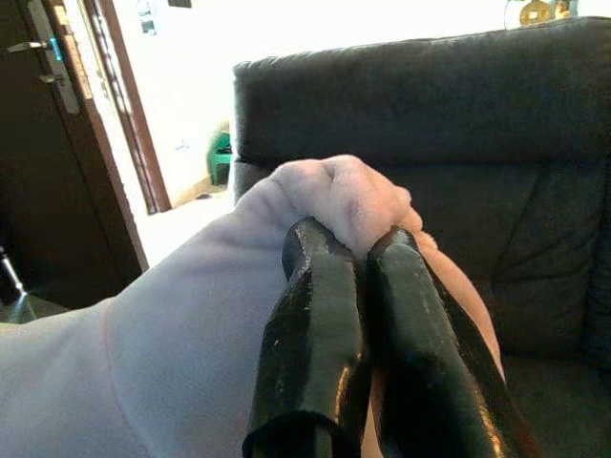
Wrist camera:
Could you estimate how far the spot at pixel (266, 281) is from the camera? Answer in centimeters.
10.6 centimeters

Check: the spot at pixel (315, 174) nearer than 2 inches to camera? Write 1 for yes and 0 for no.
0

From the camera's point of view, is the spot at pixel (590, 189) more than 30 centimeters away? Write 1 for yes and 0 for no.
1

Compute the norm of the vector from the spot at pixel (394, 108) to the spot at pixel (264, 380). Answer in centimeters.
62.1 centimeters

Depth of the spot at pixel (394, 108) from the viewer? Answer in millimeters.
623 millimeters

